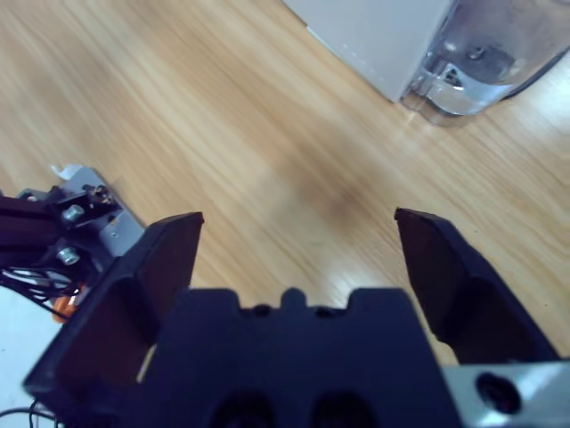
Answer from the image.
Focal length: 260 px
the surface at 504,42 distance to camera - 15.3cm
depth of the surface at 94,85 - 29.8cm
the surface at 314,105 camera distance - 27.1cm
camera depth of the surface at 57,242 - 24.0cm
